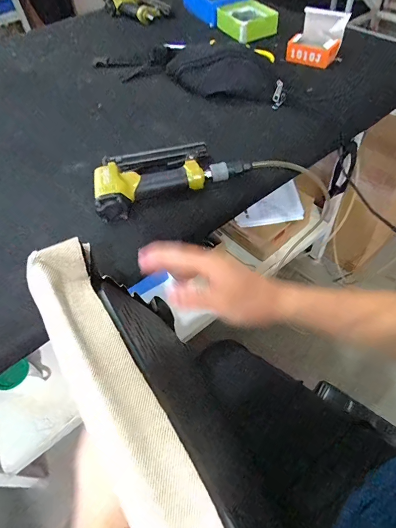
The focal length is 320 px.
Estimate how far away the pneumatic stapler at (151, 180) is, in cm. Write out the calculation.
Edge pixels: (93, 191), (203, 172)
Actual span ~ 18.7 cm
Span in the image = sqrt((203 - 93)**2 + (191 - 172)**2) = 112 px
Distance = focal length * actual span / span in the image = 320 * 18.7 / 112 = 53.4 cm
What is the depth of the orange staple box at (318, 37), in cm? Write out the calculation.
Edge pixels: (325, 9), (307, 66)
Actual span ~ 14.1 cm
Span in the image = sqrt((325 - 307)**2 + (66 - 9)**2) = 60 px
Distance = focal length * actual span / span in the image = 320 * 14.1 / 60 = 75.2 cm
